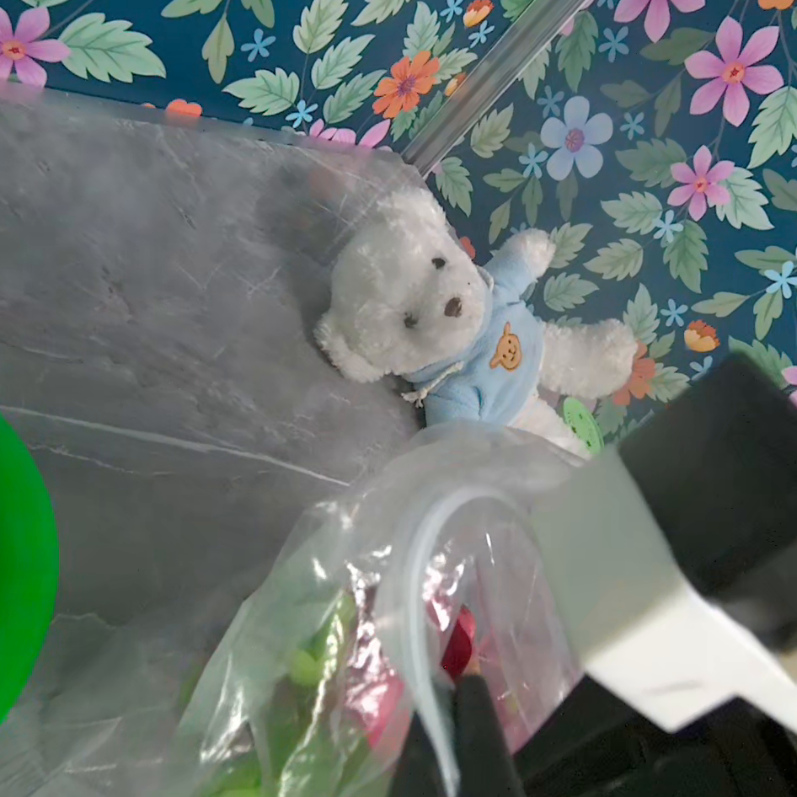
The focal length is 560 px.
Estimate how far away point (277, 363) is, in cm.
40.2
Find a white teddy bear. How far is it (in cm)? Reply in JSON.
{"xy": [431, 318], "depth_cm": 42.1}
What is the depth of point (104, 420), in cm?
29.8
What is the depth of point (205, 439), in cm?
33.5
